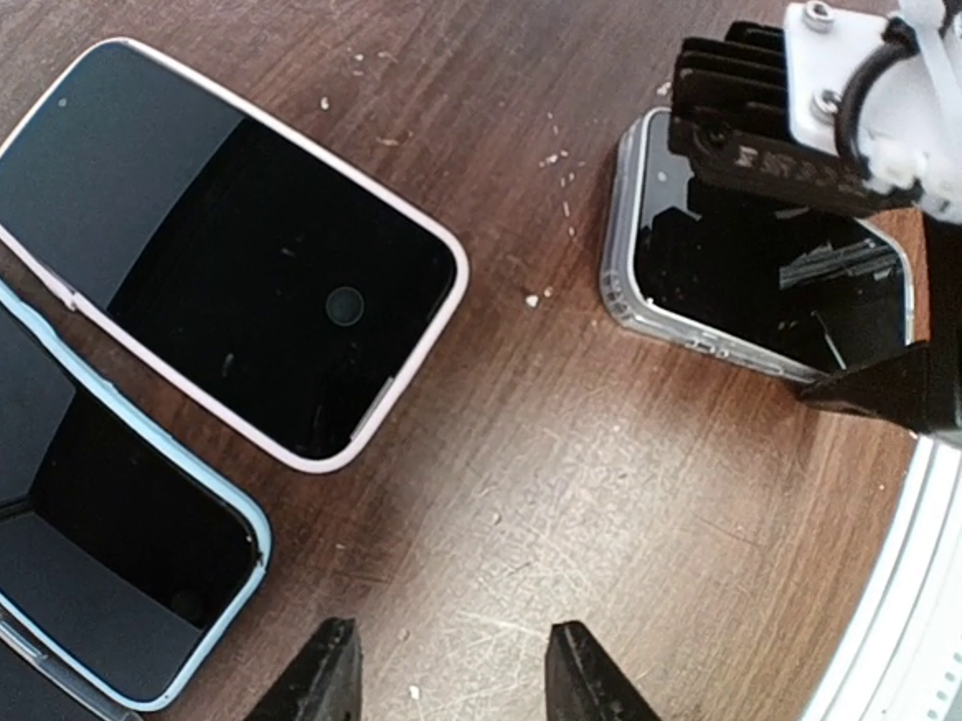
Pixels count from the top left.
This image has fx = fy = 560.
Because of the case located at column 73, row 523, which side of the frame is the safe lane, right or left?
right
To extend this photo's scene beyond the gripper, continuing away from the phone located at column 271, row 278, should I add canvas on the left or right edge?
right
